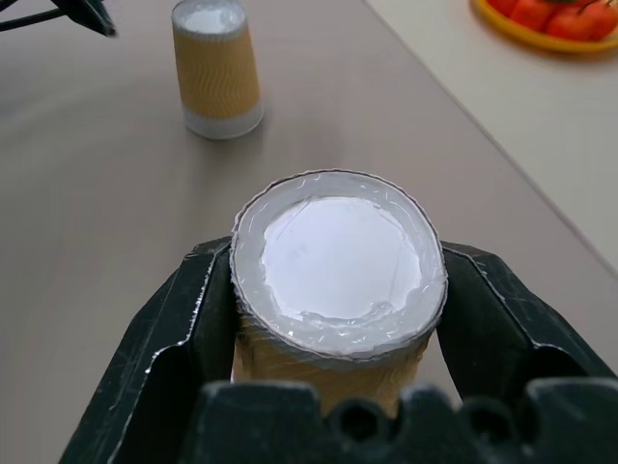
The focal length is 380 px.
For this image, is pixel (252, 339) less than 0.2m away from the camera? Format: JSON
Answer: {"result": true}
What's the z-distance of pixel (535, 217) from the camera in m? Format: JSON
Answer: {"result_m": 0.292}
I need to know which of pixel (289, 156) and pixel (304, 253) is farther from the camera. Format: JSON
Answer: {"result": "pixel (289, 156)"}
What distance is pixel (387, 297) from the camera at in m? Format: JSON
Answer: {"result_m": 0.080}
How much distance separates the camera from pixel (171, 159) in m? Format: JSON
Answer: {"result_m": 0.304}
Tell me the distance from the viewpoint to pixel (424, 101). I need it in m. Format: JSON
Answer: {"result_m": 0.361}
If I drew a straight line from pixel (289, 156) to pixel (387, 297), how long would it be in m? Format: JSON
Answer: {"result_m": 0.247}
